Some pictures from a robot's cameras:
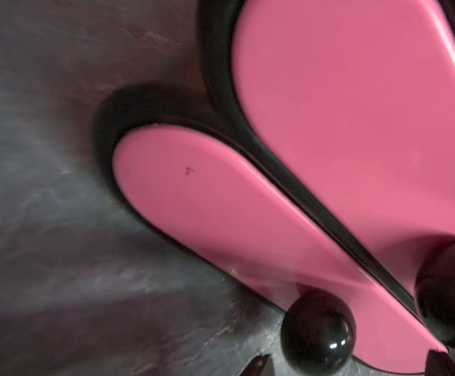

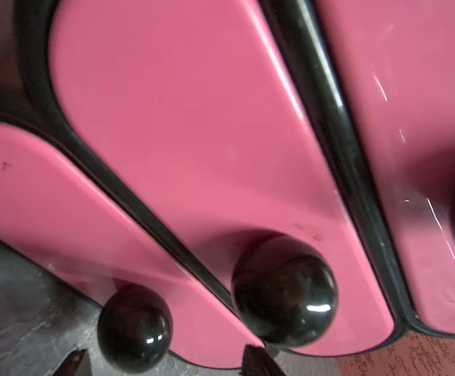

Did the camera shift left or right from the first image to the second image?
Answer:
Right.
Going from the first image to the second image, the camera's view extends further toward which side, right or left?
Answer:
Right.
